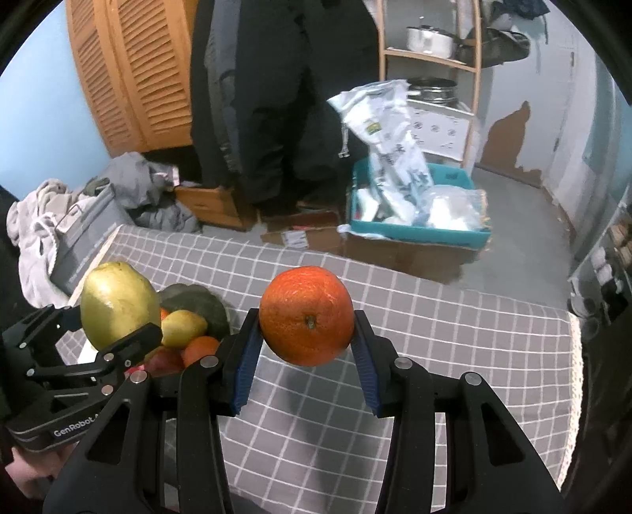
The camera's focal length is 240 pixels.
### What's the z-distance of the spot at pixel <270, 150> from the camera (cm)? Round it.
about 56 centimeters

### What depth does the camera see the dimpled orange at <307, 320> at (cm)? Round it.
about 9 centimeters

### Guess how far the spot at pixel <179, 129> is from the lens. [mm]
about 687 millimeters

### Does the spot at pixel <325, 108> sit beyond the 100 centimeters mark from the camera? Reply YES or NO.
NO

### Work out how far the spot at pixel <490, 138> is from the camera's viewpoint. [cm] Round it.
about 109 centimeters

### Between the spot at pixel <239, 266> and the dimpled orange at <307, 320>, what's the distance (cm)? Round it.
about 37 centimeters

